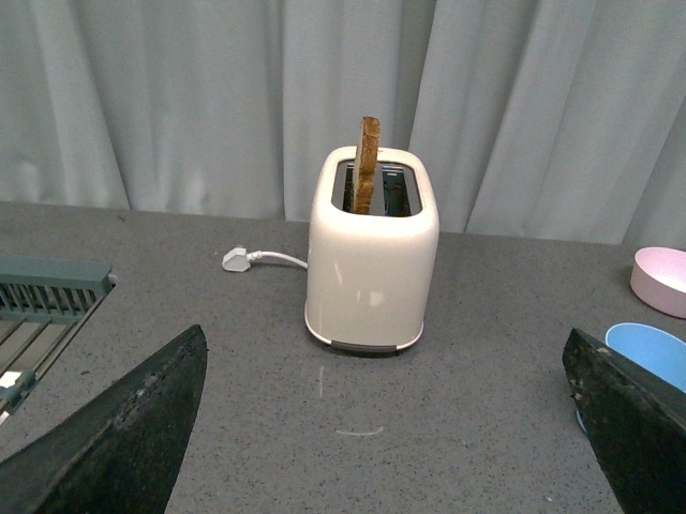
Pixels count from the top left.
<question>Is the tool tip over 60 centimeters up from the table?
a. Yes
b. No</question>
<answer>b. No</answer>
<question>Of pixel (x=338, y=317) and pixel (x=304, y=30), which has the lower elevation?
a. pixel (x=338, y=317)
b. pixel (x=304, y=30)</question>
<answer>a. pixel (x=338, y=317)</answer>
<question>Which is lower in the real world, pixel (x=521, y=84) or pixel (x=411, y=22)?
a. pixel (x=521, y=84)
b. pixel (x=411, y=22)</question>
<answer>a. pixel (x=521, y=84)</answer>
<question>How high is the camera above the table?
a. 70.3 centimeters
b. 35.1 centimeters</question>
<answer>b. 35.1 centimeters</answer>
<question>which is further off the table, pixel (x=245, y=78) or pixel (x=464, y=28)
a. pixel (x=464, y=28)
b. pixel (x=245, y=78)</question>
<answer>a. pixel (x=464, y=28)</answer>
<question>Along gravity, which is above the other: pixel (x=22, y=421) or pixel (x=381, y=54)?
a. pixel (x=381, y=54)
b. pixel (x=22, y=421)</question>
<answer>a. pixel (x=381, y=54)</answer>
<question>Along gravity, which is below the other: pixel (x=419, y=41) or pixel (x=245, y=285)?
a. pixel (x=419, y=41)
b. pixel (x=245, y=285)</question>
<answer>b. pixel (x=245, y=285)</answer>
